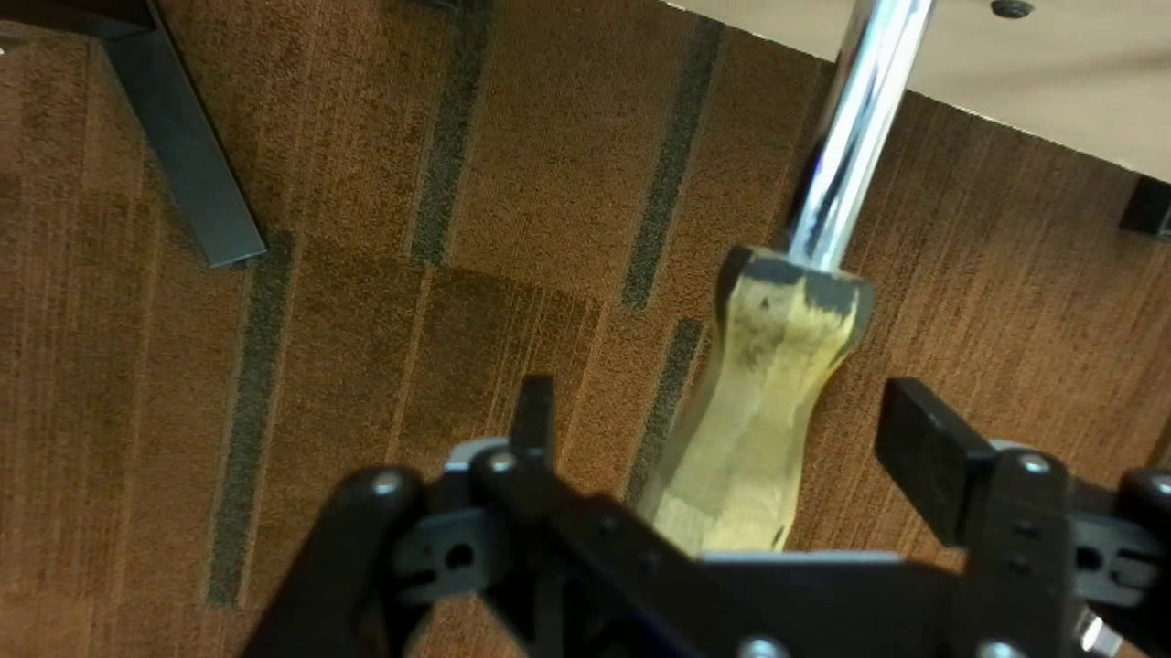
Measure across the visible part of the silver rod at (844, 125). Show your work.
Real size ≈ 1.4 cm
Opposite edges: (822, 118), (885, 138)
Size in the image = sqrt((885 - 822)^2 + (138 - 118)^2) = 66 px
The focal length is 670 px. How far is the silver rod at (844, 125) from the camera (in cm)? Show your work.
Distance from the camera = focal length * real size / size in the image = 670 * 1.4 / 66 = 14.2 cm
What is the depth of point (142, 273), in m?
0.88
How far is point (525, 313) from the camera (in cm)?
102.8
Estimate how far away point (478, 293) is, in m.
1.00
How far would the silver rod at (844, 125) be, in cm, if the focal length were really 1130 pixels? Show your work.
Distance from the camera = focal length * real size / size in the image = 1130 * 1.4 / 66 = 24.0 cm
